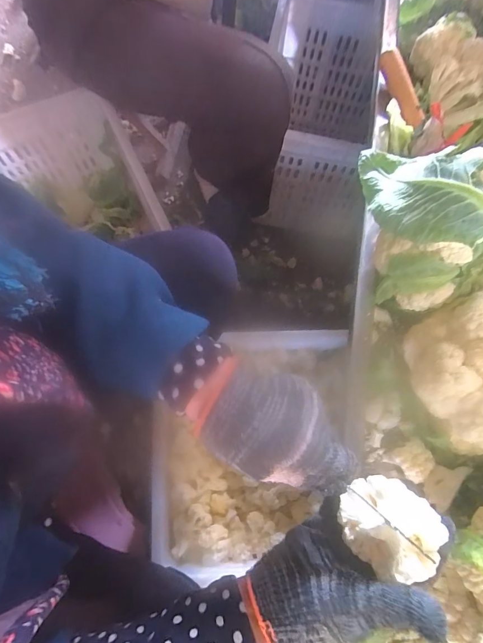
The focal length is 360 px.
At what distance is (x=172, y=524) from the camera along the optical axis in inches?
20.55

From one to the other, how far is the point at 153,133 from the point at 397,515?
3.472 ft

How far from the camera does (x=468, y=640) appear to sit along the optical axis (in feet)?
0.896

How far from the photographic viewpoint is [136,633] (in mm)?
243

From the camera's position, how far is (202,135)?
674 millimetres

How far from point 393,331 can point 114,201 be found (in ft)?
2.041

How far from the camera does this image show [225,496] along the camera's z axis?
1.756 ft

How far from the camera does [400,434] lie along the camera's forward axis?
0.391 meters

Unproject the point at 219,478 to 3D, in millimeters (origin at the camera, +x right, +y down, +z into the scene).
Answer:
(-35, 250, 538)

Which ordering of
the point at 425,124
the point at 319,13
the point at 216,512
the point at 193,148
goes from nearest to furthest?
the point at 425,124, the point at 216,512, the point at 193,148, the point at 319,13

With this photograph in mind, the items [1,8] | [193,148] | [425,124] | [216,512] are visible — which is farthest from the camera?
[1,8]

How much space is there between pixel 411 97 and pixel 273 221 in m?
0.485

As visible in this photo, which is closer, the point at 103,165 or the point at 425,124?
the point at 425,124

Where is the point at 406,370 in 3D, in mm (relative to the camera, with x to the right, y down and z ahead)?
(191, 60, 413)

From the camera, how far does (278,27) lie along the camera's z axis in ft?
2.782

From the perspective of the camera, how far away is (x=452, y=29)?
517 mm

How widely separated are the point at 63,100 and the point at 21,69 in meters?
0.632

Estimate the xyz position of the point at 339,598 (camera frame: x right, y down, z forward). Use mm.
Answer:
(64, 182, 215)

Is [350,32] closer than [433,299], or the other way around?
[433,299]

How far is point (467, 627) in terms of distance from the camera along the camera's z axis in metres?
0.277

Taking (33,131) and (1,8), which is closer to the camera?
(33,131)

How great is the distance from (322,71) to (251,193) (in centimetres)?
38.1

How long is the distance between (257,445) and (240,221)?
2.384ft
